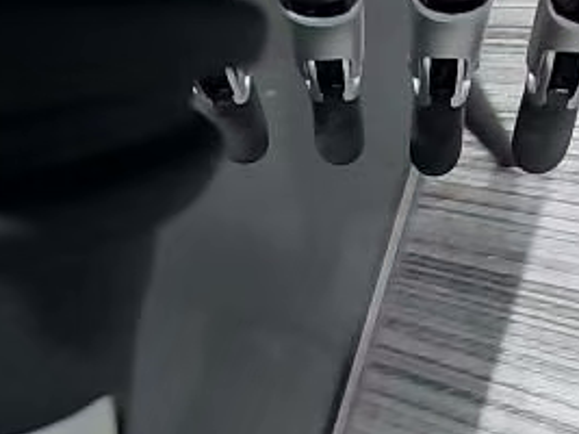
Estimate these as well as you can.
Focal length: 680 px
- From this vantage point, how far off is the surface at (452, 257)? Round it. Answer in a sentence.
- The camera sees the surface at (452, 257) at a depth of 63 cm.
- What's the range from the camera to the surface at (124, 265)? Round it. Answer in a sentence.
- In camera coordinates, the surface at (124, 265) has a depth of 7 cm.
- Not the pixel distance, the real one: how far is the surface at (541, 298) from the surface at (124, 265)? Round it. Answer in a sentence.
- As the crow flies, the surface at (541, 298) to the surface at (124, 265) is 55 cm.
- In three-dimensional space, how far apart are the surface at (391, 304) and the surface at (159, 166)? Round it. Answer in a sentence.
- From the surface at (391, 304) to the surface at (159, 166) it is 60 cm.
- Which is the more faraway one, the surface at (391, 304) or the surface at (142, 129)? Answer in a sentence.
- For the surface at (391, 304) versus the surface at (142, 129), the deeper object is the surface at (391, 304).
